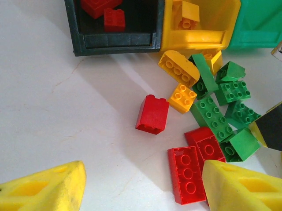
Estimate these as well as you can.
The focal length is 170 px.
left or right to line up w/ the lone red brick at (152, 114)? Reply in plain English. From the hand's current position, the lone red brick at (152, 114) is to the right.
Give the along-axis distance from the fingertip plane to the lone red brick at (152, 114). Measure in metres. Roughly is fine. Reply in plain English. Counting only the direction the gripper points, the lone red brick at (152, 114) is ahead of the jaw tips by 0.12 meters.
